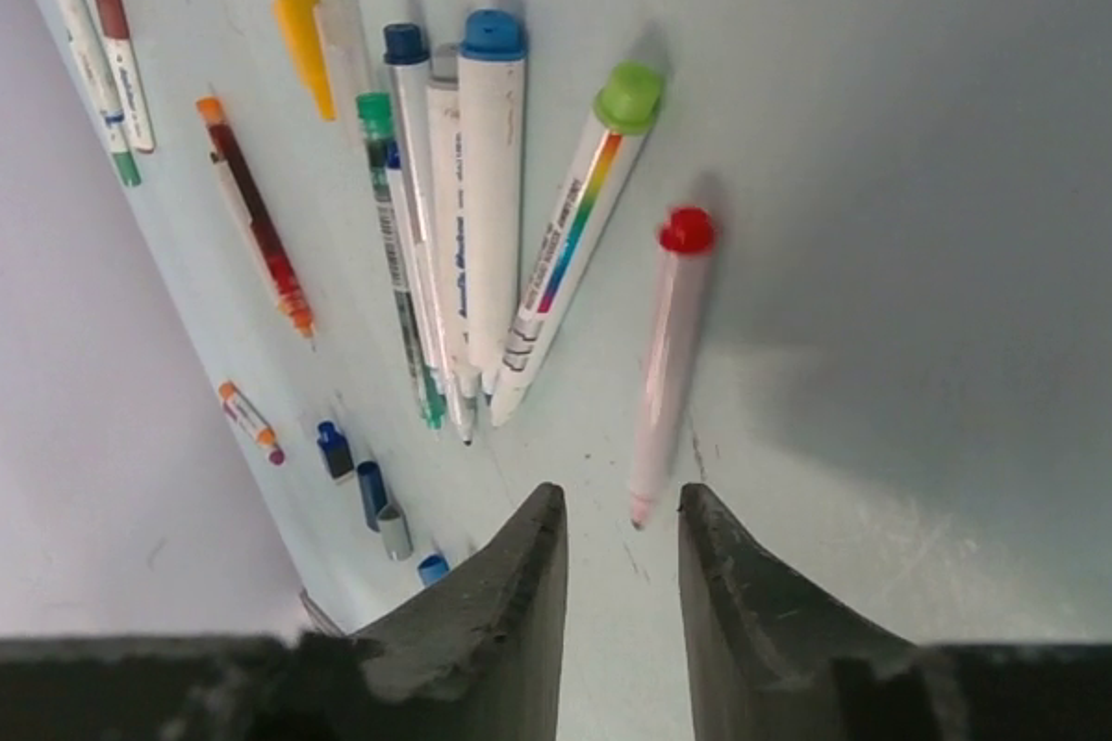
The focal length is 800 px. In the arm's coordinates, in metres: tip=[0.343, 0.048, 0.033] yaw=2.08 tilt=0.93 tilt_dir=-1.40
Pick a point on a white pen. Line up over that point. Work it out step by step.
White pen: at (686, 238)
Going straight down, the gripper lands at: (725, 441)
Offset right in the picture ≈ -0.008 m
Offset up in the picture ≈ 0.043 m
Picture right, in the arm's axes = (cos(yaw), sin(yaw)) = (cos(2.08), sin(2.08)) = (-0.487, 0.873)
Picture up, in the arm's axes = (-sin(yaw), cos(yaw)) = (-0.873, -0.487)
Move = offset right · picture right + offset up · picture up = -0.008 · (-0.487, 0.873) + 0.043 · (-0.873, -0.487) = (-0.034, -0.028) m
New position = tip + move = (0.343, 0.048) + (-0.034, -0.028) = (0.309, 0.020) m
Distance to move = √((-0.034)² + (-0.028)²) = 0.044 m
Lined up before the move (within 0.02 m)? 0.044 ≥ 0.02, so no
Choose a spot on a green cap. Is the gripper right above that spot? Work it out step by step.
Green cap: at (632, 93)
Going straight down, the gripper lands at: (725, 441)
Offset right in the picture ≈ -0.021 m
Offset up in the picture ≈ 0.065 m
Picture right, in the arm's axes = (cos(yaw), sin(yaw)) = (cos(2.08), sin(2.08)) = (-0.487, 0.873)
Picture up, in the arm's axes = (-sin(yaw), cos(yaw)) = (-0.873, -0.487)
Move = offset right · picture right + offset up · picture up = -0.021 · (-0.487, 0.873) + 0.065 · (-0.873, -0.487) = (-0.047, -0.050) m
New position = tip + move = (0.343, 0.048) + (-0.047, -0.050) = (0.296, -0.002) m
Distance to move = √((-0.047)² + (-0.050)²) = 0.069 m
Lined up (within 0.02 m)? 0.069 ≥ 0.02, so no
